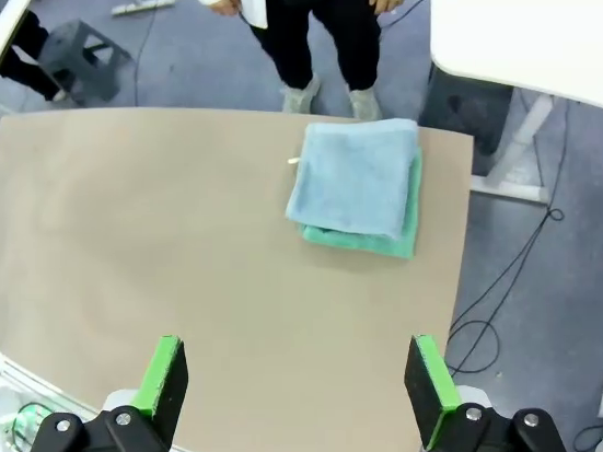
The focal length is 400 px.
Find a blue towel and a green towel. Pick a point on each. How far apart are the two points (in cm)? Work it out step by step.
Blue towel: at (355, 177), depth ~ 58.3 cm
Green towel: at (405, 228), depth ~ 55.9 cm
Offset across the image ~ 10.3 cm
Depth offset = 58.3 - 55.9 = 2.4 cm
Distance = sqrt(offset across the image**2 + depth offset**2) = sqrt(10.3**2 + 2.4**2) = 10.6 cm
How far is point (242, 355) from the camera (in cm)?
60.5
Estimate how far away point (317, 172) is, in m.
0.604
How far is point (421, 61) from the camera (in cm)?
156.6
